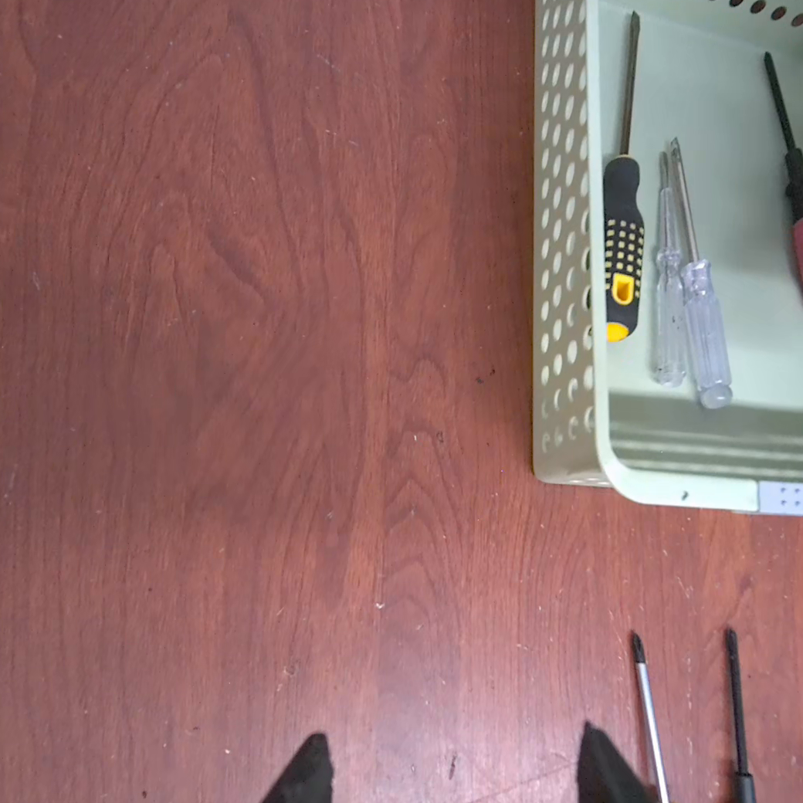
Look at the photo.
Prompt: Need to move the gripper away from the black-and-yellow screwdriver @ <622, 172> — which way sideways should it go?
Response: left

Prompt: Considering only down and up in the image, which one backs the gripper off from the black-and-yellow screwdriver @ <622, 172>?
Response: down

